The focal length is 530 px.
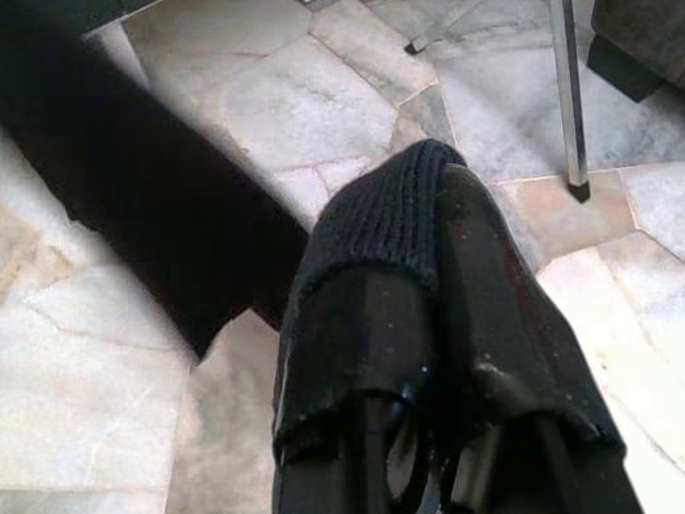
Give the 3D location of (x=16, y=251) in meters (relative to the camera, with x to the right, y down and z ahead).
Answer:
(-0.515, -0.009, 0.826)

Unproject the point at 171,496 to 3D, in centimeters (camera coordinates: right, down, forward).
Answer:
(-21.5, 30.0, 67.2)

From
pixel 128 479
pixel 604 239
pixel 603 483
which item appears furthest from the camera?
pixel 604 239

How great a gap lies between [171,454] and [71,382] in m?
0.18

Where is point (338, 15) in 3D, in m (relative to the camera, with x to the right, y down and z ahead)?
(-0.008, -0.479, 1.030)

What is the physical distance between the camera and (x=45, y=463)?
69.1cm

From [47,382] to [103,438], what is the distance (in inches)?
4.73

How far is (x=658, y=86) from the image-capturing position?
0.89m

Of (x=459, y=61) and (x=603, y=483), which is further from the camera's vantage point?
(x=459, y=61)

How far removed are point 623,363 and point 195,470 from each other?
1.939 ft

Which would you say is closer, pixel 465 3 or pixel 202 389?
pixel 202 389

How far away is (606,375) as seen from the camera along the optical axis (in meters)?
0.73

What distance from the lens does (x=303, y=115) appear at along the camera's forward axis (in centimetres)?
92.5

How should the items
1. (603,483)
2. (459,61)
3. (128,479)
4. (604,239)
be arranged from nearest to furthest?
(603,483) → (128,479) → (604,239) → (459,61)

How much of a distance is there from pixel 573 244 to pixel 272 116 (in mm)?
541

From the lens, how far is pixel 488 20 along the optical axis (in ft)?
3.34

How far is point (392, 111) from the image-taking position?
0.92m

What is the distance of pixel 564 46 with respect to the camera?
69.3 centimetres

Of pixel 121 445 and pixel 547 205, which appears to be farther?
pixel 547 205

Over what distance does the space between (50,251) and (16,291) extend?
7.6 centimetres

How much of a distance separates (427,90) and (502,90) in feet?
0.45

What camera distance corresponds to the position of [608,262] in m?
0.80

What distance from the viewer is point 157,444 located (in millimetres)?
698
